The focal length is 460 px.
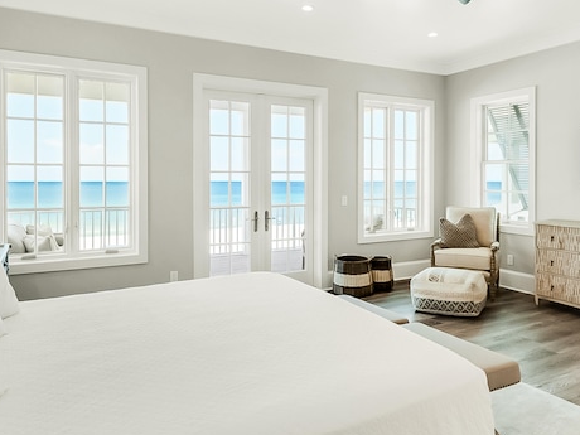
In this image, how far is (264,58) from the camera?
487 centimetres

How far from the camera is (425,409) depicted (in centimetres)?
135

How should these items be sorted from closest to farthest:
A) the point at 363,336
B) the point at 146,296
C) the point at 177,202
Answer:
1. the point at 363,336
2. the point at 146,296
3. the point at 177,202

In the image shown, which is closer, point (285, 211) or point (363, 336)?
point (363, 336)

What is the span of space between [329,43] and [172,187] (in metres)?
2.34

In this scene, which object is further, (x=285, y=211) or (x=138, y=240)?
(x=285, y=211)

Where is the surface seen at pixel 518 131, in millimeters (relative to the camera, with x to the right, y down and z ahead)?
(2724, -1021, 5203)

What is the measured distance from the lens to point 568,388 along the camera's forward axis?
2678mm

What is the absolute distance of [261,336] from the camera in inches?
72.3

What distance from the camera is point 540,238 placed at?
4.46 meters

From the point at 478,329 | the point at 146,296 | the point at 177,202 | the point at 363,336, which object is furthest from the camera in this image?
the point at 177,202

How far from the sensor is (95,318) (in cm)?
212

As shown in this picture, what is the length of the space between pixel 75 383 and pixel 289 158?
3.98 metres

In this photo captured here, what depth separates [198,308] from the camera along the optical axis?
88.9 inches

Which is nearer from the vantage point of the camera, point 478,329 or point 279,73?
point 478,329

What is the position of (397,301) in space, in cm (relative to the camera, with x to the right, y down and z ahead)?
(114, 89, 476)

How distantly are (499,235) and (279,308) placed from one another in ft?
13.4

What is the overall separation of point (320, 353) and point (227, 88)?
3.74 metres

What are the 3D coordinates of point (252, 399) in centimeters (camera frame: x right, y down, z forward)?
(-10, 51, 131)

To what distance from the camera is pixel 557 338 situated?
3566mm

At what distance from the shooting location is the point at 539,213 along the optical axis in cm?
491

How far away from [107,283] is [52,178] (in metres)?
1.05

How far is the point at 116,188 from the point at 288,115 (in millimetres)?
1975
